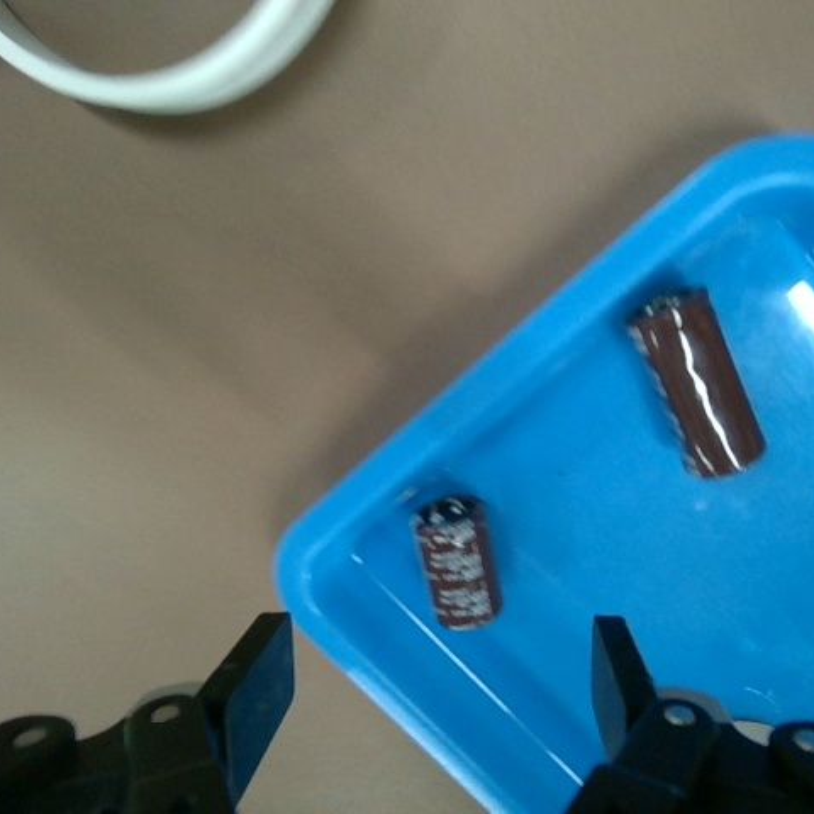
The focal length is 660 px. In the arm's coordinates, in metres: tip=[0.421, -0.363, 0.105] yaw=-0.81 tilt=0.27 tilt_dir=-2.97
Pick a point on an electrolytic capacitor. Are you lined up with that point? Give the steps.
Electrolytic capacitor: at (677, 331)
Where the gripper would land: (497, 484)
Error right in the image ≈ 0.063 m
Error up in the image ≈ 0.069 m
Image right, in the arm's axes = (cos(yaw), sin(yaw)) = (cos(-0.81), sin(-0.81)) = (0.689, -0.724)
Image up, in the arm's axes = (-sin(yaw), cos(yaw)) = (0.724, 0.689)
Move = error right * image right + error up * image up = 0.063 * (0.689, -0.724) + 0.069 * (0.724, 0.689) = (0.093, 0.002) m
Goal = tip + move = (0.421, -0.363) + (0.093, 0.002) = (0.514, -0.361) m
Distance to move = sqrt(0.093^2 + 0.002^2) = 0.093 m
Lined up (within 0.02 m)? 0.093 >= 0.02, so no
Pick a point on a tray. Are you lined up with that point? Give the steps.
Tray: at (757, 580)
Where the gripper would land: (497, 484)
Error right in the image ≈ 0.106 m
Error up in the image ≈ -0.037 m
Image right, in the arm's axes = (cos(yaw), sin(yaw)) = (cos(-0.81), sin(-0.81)) = (0.689, -0.724)
Image up, in the arm's axes = (-sin(yaw), cos(yaw)) = (0.724, 0.689)
Move = error right * image right + error up * image up = 0.106 * (0.689, -0.724) + (-0.037) * (0.724, 0.689) = (0.046, -0.102) m
Goal = tip + move = (0.421, -0.363) + (0.046, -0.102) = (0.467, -0.465) m
Distance to move = sqrt(0.046^2 + (-0.102)^2) = 0.112 m
Lined up (within 0.02 m)? 0.112 >= 0.02, so no
